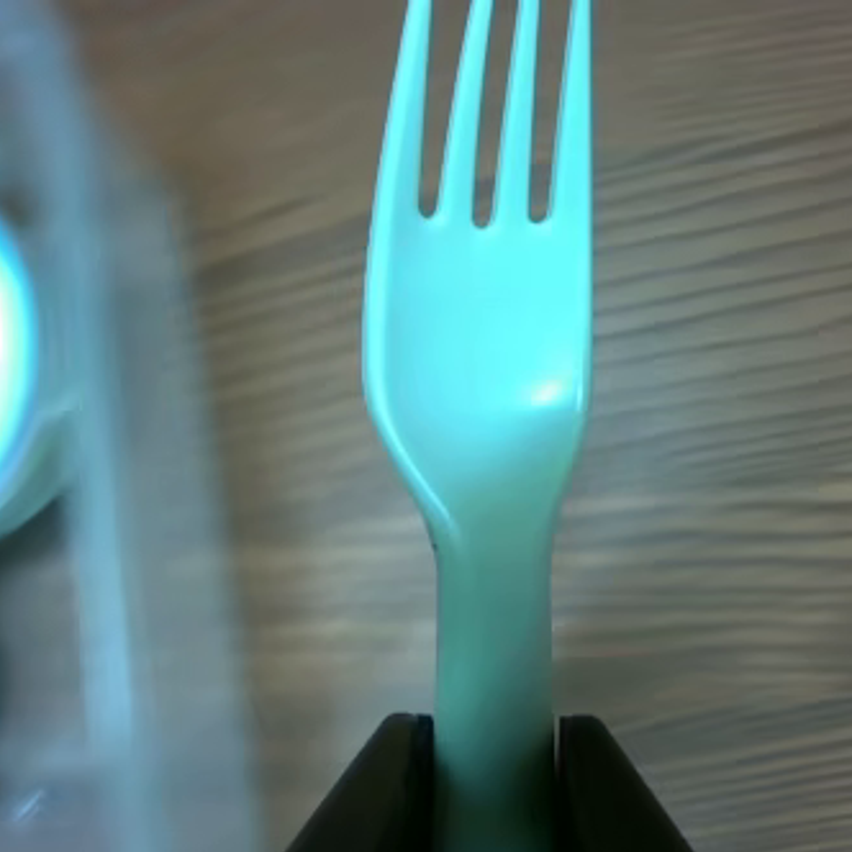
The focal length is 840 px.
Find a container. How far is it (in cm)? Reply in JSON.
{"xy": [88, 825], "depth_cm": 27.9}
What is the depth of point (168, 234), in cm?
30.1
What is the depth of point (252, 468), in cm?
28.9
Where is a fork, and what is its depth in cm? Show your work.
Position in the image: (504, 399)
Edge pixels: (393, 459), (573, 462)
Size in pixels = √((573 − 393)² + (462 − 459)²) = 180 px
True size ≈ 2.1 cm
Distance from the camera = focal length × true size / size in pixels = 840 × 2.1 / 180 = 9.8 cm
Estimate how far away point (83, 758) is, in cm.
28.2
